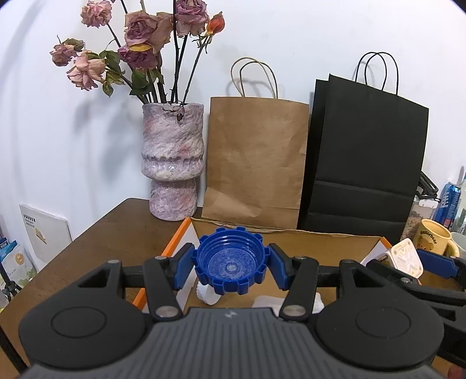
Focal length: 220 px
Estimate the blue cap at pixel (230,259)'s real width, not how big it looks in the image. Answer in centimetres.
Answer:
4.9 cm.
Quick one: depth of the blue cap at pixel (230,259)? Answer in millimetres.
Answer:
146 mm.
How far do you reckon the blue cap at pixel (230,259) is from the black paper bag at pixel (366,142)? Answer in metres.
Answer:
0.355 m.
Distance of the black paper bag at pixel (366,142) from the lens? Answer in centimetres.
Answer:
34.6 cm.
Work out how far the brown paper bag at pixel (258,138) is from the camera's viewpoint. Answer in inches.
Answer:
16.5 in.
